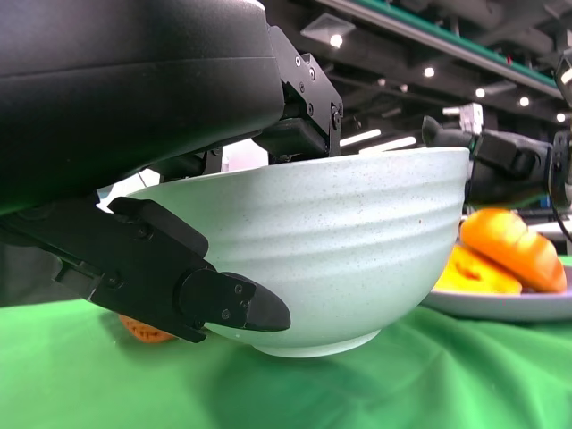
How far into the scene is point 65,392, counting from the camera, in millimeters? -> It's 210mm away.
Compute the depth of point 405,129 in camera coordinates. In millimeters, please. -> Approximately 6364mm.
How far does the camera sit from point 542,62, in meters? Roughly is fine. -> Roughly 5.37m from the viewpoint.
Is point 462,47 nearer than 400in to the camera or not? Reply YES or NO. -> YES
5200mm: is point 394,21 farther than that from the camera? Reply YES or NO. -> NO
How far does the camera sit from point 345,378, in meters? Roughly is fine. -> 0.21m, roughly.
